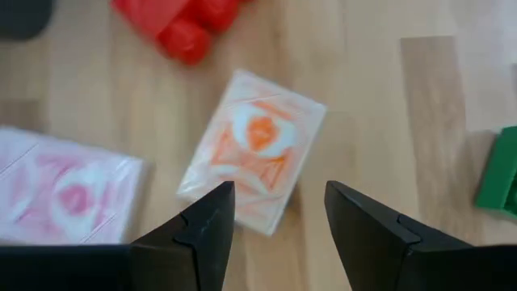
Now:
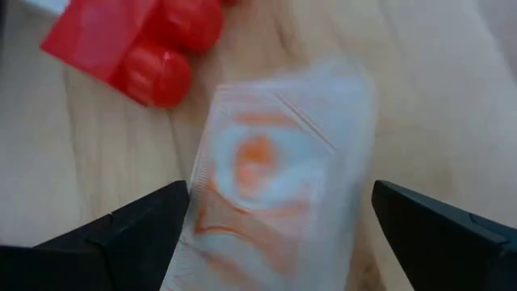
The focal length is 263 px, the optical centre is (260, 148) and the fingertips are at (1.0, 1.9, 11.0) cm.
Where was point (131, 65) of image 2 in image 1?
[172, 31]
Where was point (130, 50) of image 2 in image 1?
[173, 20]
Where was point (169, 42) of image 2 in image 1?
[199, 20]
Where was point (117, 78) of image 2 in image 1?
[162, 37]
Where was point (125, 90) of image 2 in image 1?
[166, 46]
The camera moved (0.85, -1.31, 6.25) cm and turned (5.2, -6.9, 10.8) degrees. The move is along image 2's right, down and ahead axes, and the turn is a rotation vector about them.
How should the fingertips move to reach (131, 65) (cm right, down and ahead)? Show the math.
Match in image 1: (172, 31)
Lens distortion: small
Without the rotation = (172, 31) rotated by (-5.2, 6.9, -10.8) degrees = (191, 76)
Disparity in x = 191 - 131 = 60 px
Pixels from centre = 191 - 260 = -69 px
Depth = (focal length * move right - pixels from centre * move ahead) / disparity = (263 * 0.85 - (-69) * 6.25) / 60 = (223.55 - (-431.25)) / 60 = 654.8 / 60 = 10.9 cm
Right of the camera = (x - centre x) * depth / focal length = (131 - 260) * 10.9 / 263 = -5.3 cm
Down from the camera = (y - centre y) * depth / focal length = (65 - 148) * 10.9 / 263 = -3.4 cm
From the fingertips = (right, down, depth) - fingertips = (-5.3, -3.4, 10.9) - (1.0, 1.9, 11.0) = (-6.3, -5.3, -0.1) cm
Is that point where the fingertips would close? no
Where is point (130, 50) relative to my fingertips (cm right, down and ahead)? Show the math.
Match in image 1: (173, 20)
Lens distortion: small
Without the rotation = (173, 20) rotated by (-5.2, 6.9, -10.8) degrees = (191, 66)
Disparity in x = 191 - 130 = 61 px
Pixels from centre = 191 - 260 = -69 px
Depth = (focal length * move right - pixels from centre * move ahead) / disparity = (263 * 0.85 - (-69) * 6.25) / 61 = (223.55 - (-431.25)) / 61 = 654.8 / 61 = 10.7 cm
Right of the camera = (x - centre x) * depth / focal length = (130 - 260) * 10.7 / 263 = -5.3 cm
Down from the camera = (y - centre y) * depth / focal length = (50 - 148) * 10.7 / 263 = -4.0 cm
From the fingertips = (right, down, depth) - fingertips = (-5.3, -4.0, 10.7) - (1.0, 1.9, 11.0) = (-6.3, -5.9, -0.3) cm
Is that point where the fingertips would close? no
